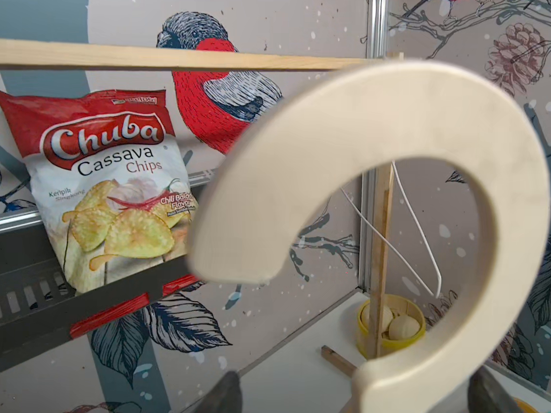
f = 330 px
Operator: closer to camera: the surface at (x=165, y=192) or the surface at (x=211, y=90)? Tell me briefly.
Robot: The closer one is the surface at (x=165, y=192).
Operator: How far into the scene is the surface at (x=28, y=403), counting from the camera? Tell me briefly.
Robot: Roughly 58.0 cm.
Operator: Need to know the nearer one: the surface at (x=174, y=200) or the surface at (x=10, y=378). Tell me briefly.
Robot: Looks like the surface at (x=174, y=200).
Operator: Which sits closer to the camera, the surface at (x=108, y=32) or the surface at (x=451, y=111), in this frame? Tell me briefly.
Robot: That would be the surface at (x=451, y=111).
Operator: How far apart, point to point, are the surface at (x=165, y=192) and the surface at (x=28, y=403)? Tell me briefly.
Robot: I get 36.3 cm.
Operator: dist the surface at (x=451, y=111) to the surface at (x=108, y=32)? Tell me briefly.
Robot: The distance is about 55.8 cm.
